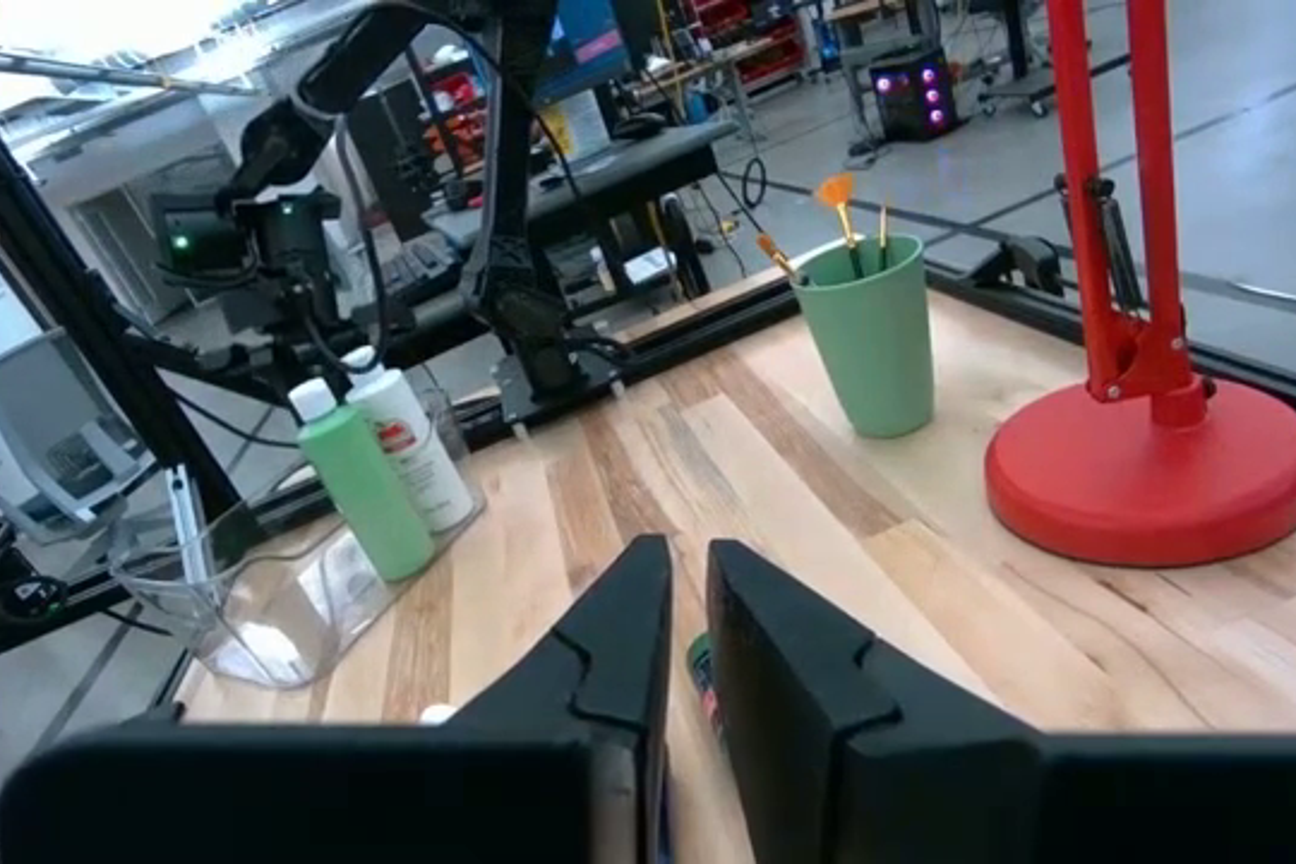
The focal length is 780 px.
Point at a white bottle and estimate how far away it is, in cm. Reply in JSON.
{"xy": [385, 399], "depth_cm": 60.0}
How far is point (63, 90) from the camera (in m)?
4.22
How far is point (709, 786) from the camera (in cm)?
35.4
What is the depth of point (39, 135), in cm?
421.1
